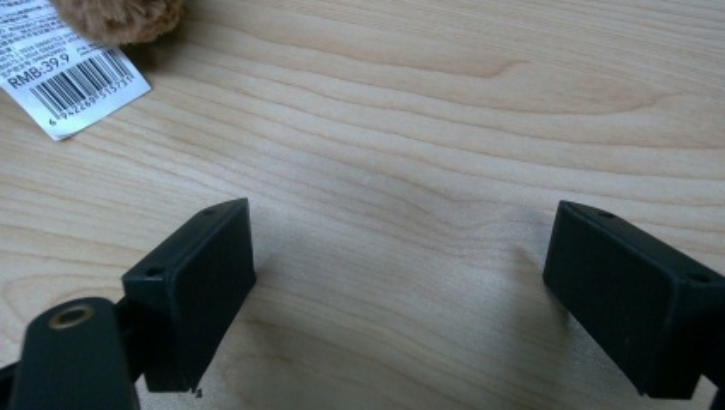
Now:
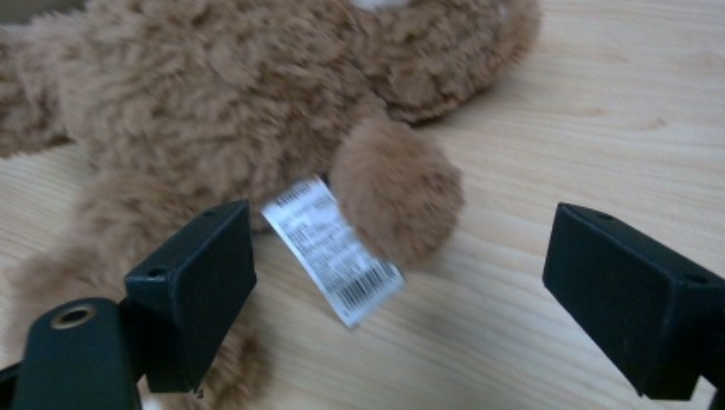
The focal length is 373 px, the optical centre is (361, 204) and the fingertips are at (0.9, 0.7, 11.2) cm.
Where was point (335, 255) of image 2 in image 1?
[27, 37]
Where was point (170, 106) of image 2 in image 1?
out of view
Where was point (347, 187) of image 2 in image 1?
out of view
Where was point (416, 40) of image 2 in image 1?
out of view
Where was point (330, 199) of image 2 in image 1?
out of view
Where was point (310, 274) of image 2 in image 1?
out of view
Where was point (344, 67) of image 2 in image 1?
out of view
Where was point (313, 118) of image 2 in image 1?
out of view
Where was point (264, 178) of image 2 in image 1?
out of view
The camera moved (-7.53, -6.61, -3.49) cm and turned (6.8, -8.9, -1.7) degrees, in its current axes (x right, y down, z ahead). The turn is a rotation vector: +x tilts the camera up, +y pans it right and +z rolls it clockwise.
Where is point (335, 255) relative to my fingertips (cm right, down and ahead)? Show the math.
In image 1: (27, 37)
Lens distortion: small
With the camera's turn undone = (27, 37) rotated by (-6.8, 8.9, 1.7) degrees = (134, 95)
Parallax in x = 134 − 335 = -201 px
Pixels from centre = 134 − 361 = -227 px
Depth = (focal length × move right − pixels from centre × move ahead) / parallax = (373 × (-7.53) − (-227) × (-3.49)) / (-201) = (-2808.69 − 792.23) / (-201) = -3600.92 / (-201) = 17.9 cm
Right of the camera = (x − centre x) × depth / focal length = (335 − 361) × 17.9 / 373 = -1.2 cm
Down from the camera = (y − centre y) × depth / focal length = (255 − 204) × 17.9 / 373 = 2.4 cm
Offset = (right, down, depth) − fingertips = (-1.2, 2.4, 17.9) − (0.9, 0.7, 11.2) = (-2.1, 1.7, 6.7) cm
If I closed now, would that point be between the fingertips? no
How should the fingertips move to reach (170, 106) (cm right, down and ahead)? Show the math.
In image 1: out of view, so can't triangulate
Depth ≈ 16.4 cm
Right of the camera = (x − centre x) × depth / focal length = (170 − 361) × 16.4 / 373 = -8.4 cm
Down from the camera = (y − centre y) × depth / focal length = (106 − 204) × 16.4 / 373 = -4.3 cm
Offset = (right, down, depth) − fingertips = (-8.4, -4.3, 16.4) − (0.9, 0.7, 11.2) = (-9.3, -5.0, 5.2) cm
If I closed now, would that point be between the fingertips? no
